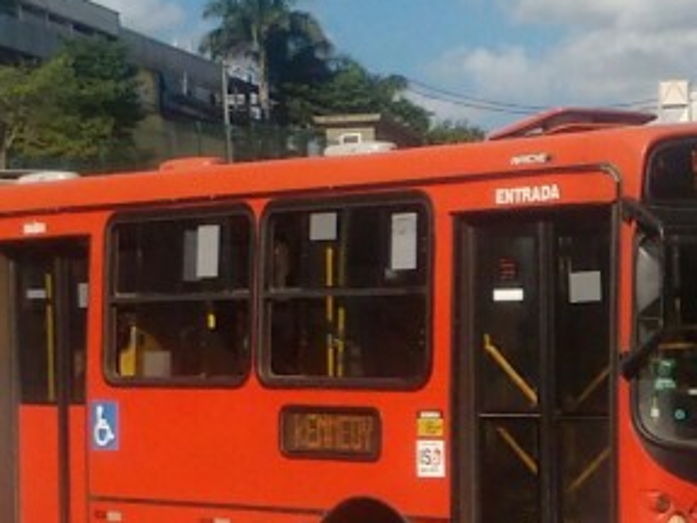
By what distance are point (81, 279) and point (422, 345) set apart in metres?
3.19

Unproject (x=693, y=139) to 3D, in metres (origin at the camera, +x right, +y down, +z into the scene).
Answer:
(1.72, -0.61, 10.49)

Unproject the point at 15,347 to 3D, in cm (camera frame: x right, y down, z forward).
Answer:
(-223, 57, 1396)

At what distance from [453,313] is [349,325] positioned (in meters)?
0.78

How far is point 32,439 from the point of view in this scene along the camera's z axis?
13679 mm

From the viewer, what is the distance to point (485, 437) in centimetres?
1097

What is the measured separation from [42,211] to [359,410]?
3207mm

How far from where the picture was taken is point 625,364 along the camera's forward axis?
33.4ft

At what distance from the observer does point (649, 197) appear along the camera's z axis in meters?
10.3

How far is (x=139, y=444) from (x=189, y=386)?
0.58 m

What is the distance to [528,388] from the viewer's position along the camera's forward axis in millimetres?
10828

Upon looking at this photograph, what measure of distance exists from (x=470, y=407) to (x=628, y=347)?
1.10m

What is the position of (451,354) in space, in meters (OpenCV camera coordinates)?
(0.54, 0.49, 11.03)

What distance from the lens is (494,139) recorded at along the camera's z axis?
11199 mm

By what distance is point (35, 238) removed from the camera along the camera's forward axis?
1368 cm

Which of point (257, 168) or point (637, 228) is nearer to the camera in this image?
point (637, 228)

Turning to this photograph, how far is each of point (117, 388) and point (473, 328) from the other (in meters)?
2.87

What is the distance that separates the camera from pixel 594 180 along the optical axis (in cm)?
1051

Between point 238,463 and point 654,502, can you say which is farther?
point 238,463

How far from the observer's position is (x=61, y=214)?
13495mm

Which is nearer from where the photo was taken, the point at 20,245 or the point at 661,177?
the point at 661,177
